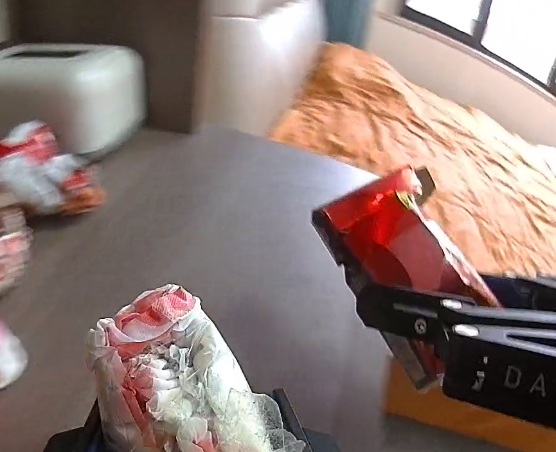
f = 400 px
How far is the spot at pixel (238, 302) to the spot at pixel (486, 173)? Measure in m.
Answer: 1.386
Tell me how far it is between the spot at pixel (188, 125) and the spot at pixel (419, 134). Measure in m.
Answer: 1.180
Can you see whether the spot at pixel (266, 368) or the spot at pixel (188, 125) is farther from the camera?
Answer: spot at pixel (188, 125)
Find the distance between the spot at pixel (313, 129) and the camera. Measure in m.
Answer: 1.134
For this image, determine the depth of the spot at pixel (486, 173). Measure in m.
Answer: 1.334
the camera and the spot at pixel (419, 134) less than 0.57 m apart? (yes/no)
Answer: no
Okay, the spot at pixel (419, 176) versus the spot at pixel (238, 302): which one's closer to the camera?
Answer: spot at pixel (419, 176)
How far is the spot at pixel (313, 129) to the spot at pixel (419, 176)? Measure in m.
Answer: 0.975
